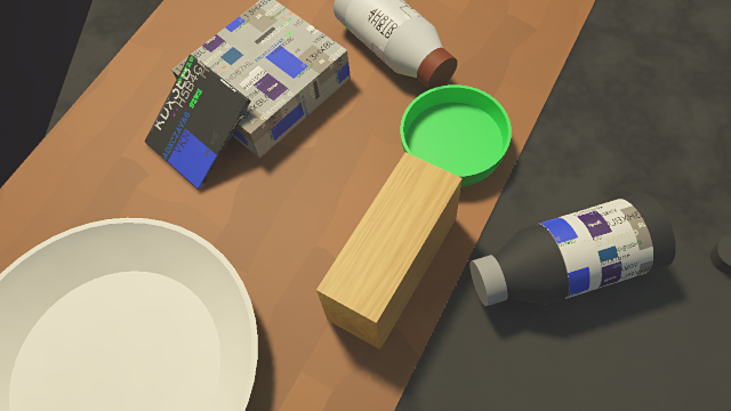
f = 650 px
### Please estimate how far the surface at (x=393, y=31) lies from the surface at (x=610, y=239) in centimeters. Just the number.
22.0

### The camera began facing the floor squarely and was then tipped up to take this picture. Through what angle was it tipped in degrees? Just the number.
28

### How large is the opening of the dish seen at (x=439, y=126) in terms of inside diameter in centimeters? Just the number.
7.5

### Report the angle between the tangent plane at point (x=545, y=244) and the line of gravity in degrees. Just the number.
83

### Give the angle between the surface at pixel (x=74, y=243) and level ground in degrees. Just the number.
46

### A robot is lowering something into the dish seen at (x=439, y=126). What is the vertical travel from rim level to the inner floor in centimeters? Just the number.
1.6

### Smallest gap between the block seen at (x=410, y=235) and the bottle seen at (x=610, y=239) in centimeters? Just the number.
2.6

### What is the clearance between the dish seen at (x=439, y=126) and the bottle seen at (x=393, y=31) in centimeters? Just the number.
0.4

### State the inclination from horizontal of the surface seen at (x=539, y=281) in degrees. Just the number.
50

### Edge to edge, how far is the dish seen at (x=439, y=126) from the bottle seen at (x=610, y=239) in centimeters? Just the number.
5.2

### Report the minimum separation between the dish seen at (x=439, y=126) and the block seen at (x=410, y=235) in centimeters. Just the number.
1.4

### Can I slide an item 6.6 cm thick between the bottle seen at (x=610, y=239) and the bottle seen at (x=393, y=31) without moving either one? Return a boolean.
true

